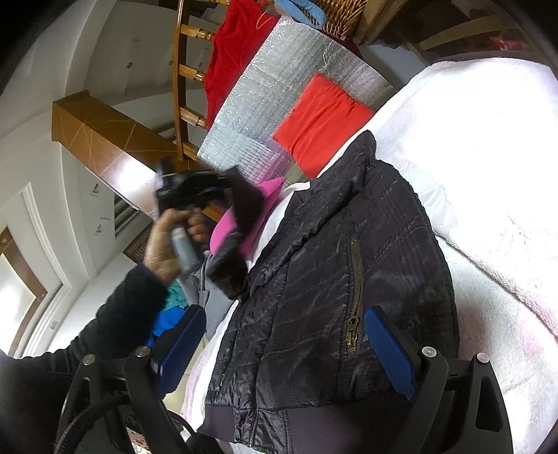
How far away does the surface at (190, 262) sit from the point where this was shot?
27.0 centimeters
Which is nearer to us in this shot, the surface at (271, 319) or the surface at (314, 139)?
the surface at (271, 319)
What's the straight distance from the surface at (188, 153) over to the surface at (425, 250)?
141.0 centimeters
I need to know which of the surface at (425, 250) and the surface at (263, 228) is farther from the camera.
the surface at (263, 228)
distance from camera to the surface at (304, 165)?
85.3 centimeters
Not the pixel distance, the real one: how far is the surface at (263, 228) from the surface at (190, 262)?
52.1 centimeters
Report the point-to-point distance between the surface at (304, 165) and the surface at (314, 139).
11.7 centimeters
